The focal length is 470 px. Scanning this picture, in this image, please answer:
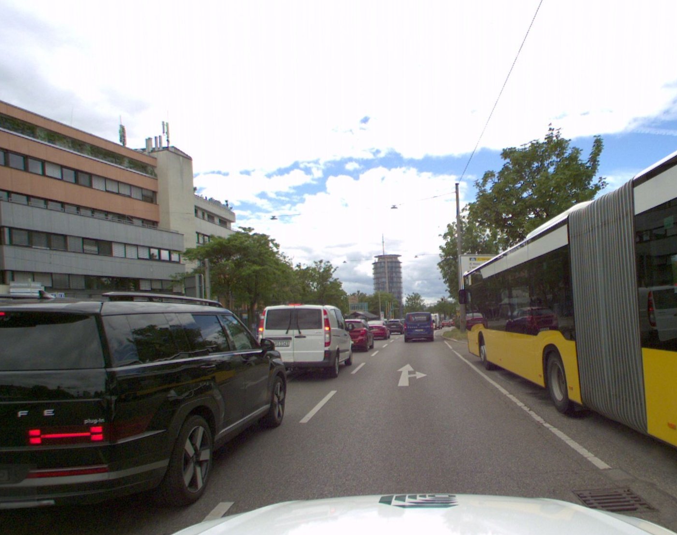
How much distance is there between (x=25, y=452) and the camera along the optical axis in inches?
124

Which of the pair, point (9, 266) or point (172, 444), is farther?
point (9, 266)

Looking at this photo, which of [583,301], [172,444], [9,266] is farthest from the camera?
[9,266]

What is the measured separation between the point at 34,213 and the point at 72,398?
5304cm

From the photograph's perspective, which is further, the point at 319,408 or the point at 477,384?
the point at 477,384

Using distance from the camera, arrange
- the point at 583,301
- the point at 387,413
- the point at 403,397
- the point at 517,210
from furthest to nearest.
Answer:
1. the point at 517,210
2. the point at 403,397
3. the point at 387,413
4. the point at 583,301

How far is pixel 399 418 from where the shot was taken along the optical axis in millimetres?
6949

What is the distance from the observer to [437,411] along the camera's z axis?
7325 mm

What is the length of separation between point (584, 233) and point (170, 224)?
64.2m

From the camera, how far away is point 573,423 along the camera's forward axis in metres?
5.78

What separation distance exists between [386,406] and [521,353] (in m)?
2.82

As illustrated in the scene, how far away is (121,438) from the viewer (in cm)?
326

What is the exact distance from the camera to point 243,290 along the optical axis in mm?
59643

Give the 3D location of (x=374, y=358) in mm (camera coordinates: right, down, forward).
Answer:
(1444, 3414, 17468)

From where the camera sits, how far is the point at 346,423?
6924mm

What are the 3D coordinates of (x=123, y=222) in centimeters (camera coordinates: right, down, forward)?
(-2334, -459, 5816)

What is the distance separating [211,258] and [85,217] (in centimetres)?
1352

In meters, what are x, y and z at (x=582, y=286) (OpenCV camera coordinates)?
(3.09, 0.23, 5.52)

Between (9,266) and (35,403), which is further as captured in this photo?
(9,266)

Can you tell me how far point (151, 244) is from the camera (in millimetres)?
60914

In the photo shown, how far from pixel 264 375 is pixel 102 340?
1.86m

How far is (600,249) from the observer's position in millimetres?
5030

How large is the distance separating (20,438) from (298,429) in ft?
13.1
